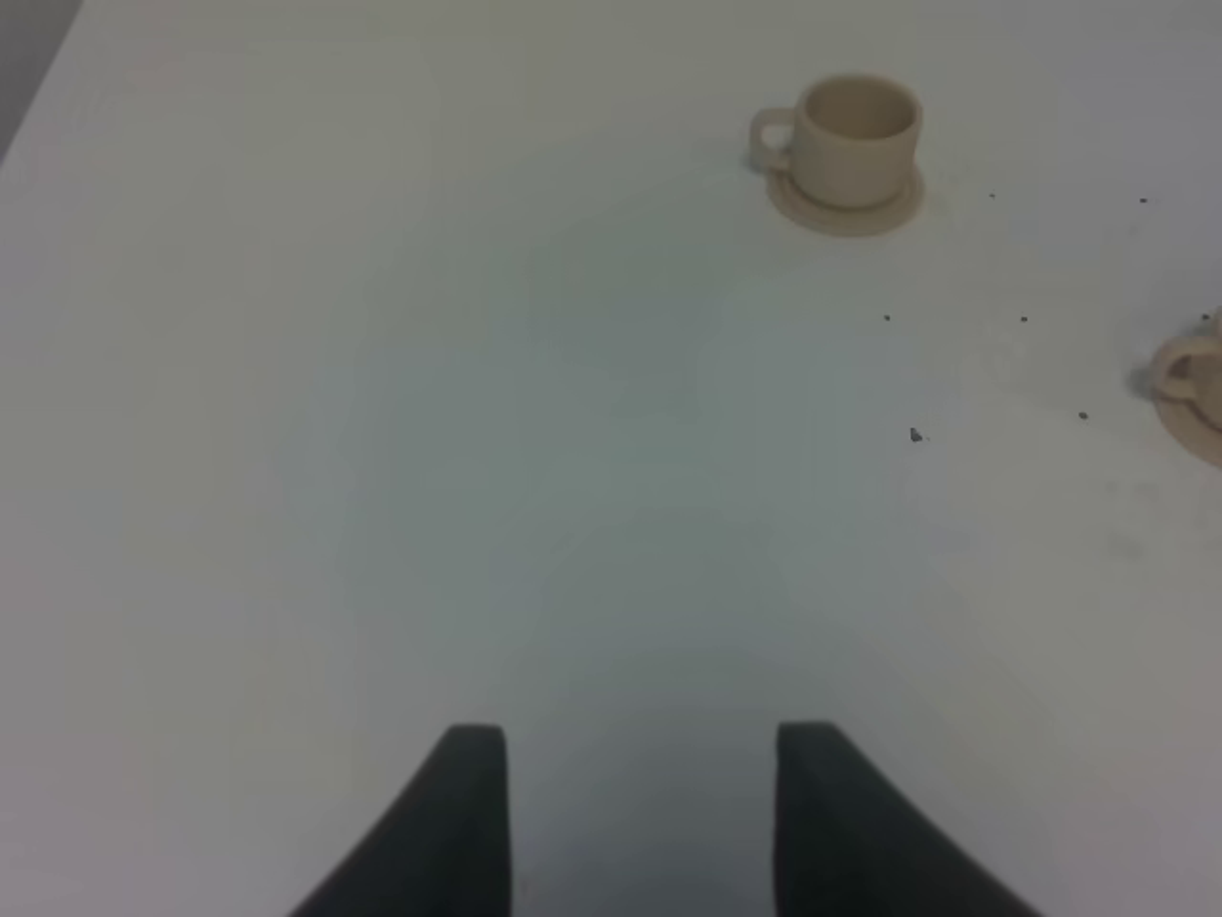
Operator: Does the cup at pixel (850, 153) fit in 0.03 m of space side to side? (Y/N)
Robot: N
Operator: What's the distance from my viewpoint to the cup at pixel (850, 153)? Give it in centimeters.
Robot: 51.5 cm
